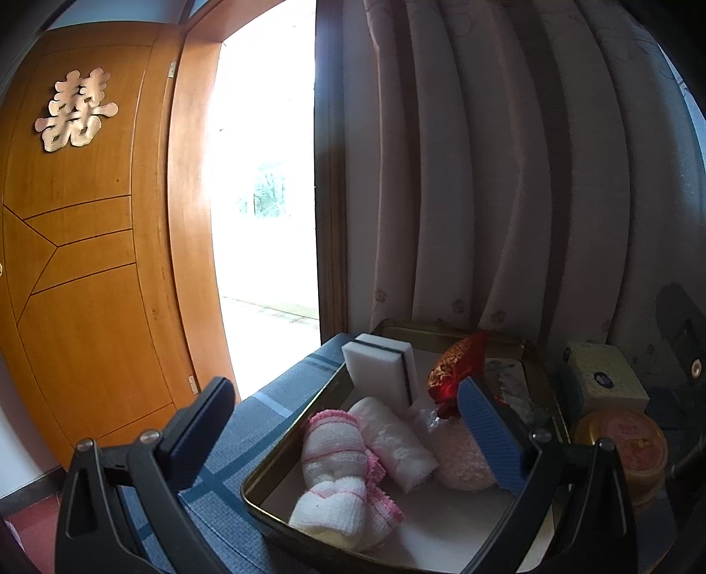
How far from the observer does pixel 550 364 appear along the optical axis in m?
0.28

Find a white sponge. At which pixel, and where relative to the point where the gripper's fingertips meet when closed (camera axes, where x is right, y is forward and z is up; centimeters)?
[382, 375], offset (2.8, 7.0, -2.2)

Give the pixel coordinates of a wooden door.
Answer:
[89,266]

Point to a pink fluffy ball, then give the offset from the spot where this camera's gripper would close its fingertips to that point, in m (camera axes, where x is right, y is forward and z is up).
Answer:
(459, 459), offset (0.075, 0.014, -0.070)

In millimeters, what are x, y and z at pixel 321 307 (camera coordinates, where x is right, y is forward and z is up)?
(-44, 484, -11)

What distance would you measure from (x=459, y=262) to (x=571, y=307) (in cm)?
16.2

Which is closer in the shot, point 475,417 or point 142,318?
point 475,417

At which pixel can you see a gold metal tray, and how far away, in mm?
(288, 436), 157 mm

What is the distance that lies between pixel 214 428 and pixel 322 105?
474mm

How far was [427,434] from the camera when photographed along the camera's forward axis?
0.19 m

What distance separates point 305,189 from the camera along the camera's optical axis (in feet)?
6.11

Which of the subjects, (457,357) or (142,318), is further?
(142,318)

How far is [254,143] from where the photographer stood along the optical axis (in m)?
2.02

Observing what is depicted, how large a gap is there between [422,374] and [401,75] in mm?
354

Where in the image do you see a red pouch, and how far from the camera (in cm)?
(457,373), 20.4 cm

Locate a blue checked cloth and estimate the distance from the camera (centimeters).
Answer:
(246,432), 21.6 centimeters

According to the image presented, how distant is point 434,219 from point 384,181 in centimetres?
7.2

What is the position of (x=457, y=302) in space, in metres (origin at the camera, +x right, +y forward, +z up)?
(0.140, 0.320, -0.001)

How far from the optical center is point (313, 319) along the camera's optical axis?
7.147 ft

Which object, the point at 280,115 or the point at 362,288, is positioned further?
the point at 280,115

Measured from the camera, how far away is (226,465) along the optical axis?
176 millimetres

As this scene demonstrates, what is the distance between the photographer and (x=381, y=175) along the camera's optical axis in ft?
0.95

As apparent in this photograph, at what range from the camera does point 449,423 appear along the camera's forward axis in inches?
6.83
